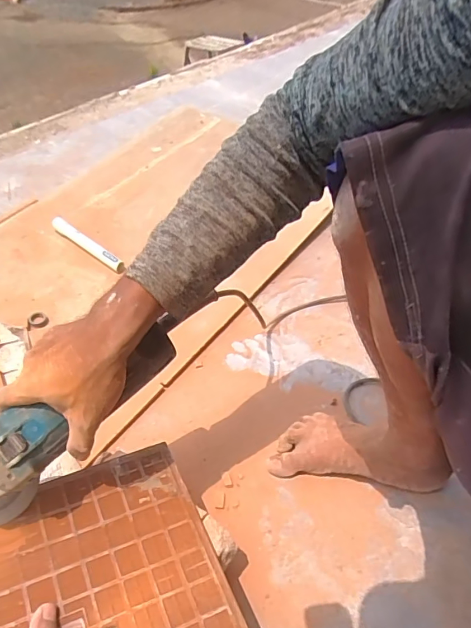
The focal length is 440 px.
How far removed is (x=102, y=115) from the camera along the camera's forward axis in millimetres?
1436

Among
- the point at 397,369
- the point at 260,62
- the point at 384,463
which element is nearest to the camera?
the point at 397,369

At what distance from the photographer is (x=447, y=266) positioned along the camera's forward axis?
0.302 m

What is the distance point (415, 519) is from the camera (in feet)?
1.915

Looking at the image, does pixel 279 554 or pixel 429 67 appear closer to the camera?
pixel 429 67

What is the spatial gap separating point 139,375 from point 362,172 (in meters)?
0.238

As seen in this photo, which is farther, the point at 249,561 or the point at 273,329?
the point at 273,329

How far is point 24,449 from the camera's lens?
340 mm

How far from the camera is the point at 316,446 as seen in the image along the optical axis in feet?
1.939

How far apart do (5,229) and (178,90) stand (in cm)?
89.2

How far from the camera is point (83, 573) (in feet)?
1.213

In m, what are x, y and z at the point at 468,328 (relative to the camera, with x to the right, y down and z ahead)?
(0.150, 0.014, 0.325)

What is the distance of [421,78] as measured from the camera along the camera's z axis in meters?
0.275

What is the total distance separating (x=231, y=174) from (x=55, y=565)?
1.254 ft

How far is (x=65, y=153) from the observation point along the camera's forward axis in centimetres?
114.8

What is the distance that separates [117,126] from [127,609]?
128.8 cm

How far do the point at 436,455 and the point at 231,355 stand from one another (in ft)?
1.064

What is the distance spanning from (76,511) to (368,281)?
34.5cm

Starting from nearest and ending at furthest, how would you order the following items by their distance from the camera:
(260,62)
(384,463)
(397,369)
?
(397,369), (384,463), (260,62)

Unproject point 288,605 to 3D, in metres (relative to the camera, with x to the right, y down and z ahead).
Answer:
(0.059, 0.336, 0.483)

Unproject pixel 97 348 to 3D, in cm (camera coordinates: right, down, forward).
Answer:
(-11.0, 2.9, 33.4)

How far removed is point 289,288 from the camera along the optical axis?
2.867ft

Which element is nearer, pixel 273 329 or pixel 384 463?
pixel 384 463
